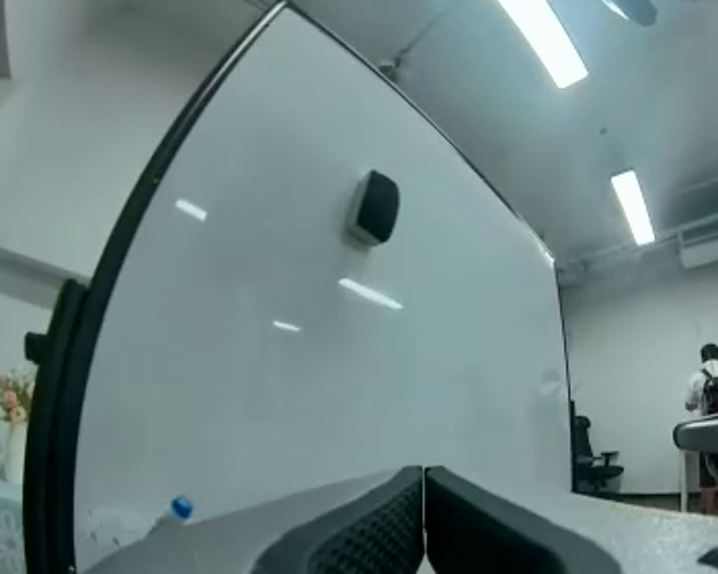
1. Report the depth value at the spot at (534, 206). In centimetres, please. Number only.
305
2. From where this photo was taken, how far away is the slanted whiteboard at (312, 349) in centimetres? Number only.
36
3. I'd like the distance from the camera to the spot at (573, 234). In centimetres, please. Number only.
333
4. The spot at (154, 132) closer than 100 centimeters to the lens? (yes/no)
No.
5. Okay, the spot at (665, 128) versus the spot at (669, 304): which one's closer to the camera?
spot at (665, 128)
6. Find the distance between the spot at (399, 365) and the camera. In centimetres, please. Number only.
44
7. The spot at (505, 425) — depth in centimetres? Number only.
61
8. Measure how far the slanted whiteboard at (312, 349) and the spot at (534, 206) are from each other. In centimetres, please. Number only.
348
